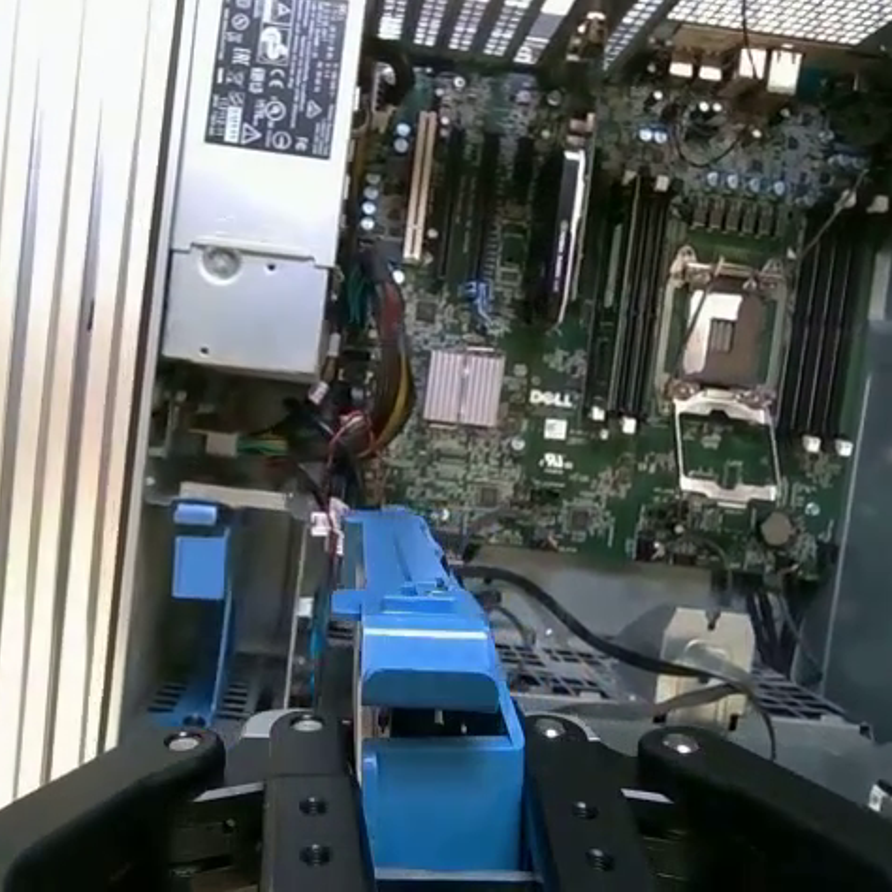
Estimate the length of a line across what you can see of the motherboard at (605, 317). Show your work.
True size ≈ 28.7 cm
Endpoints: (583, 554), (627, 87)
Size in pixels = √((627 - 583)² + (554 - 87)²) = 469 px
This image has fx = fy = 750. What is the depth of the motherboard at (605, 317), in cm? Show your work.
Depth = focal length × true size / size in pixels = 750 × 28.7 / 469 = 45.9 cm
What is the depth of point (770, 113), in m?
0.45
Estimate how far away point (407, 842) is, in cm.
10.6
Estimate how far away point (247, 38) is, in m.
0.30
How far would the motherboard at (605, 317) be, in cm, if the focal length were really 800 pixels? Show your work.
Depth = focal length × true size / size in pixels = 800 × 28.7 / 469 = 49.0 cm
